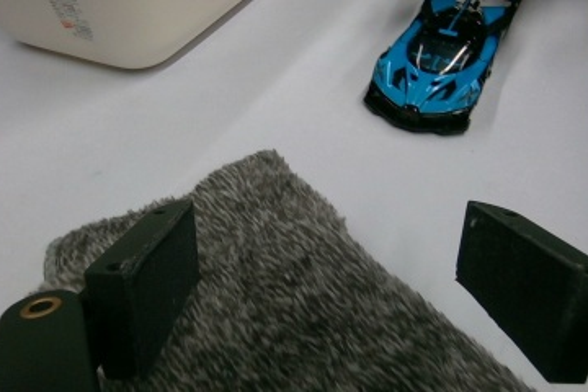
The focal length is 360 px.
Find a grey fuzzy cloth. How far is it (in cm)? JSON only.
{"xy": [301, 320], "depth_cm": 12.7}
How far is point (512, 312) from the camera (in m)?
0.080
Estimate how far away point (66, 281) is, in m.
0.122
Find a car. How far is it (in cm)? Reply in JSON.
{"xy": [433, 69], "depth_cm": 22.0}
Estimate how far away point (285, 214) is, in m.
0.158
